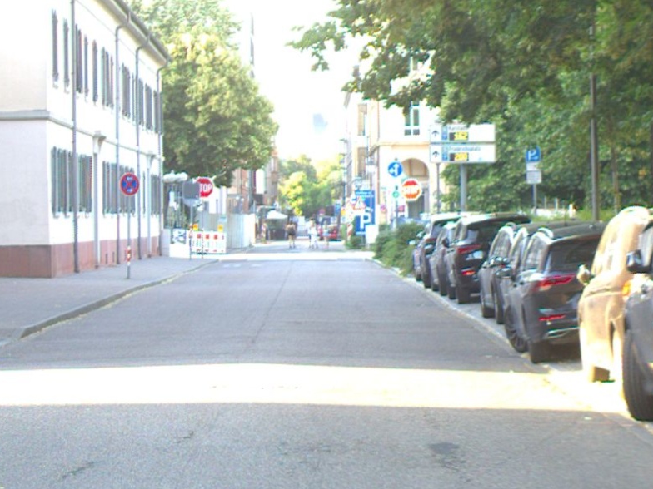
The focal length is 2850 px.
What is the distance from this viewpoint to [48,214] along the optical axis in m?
70.4

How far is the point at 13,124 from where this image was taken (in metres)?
70.3

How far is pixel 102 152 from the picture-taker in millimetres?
79357

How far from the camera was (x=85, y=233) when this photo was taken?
72.8 m

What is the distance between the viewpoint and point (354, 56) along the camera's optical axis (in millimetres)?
52185

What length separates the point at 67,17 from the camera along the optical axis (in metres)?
70.4

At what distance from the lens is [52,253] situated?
70365mm

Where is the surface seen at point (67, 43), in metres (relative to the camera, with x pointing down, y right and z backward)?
(-4.94, -6.41, -70.36)

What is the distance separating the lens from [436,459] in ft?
60.2

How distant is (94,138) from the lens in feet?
249
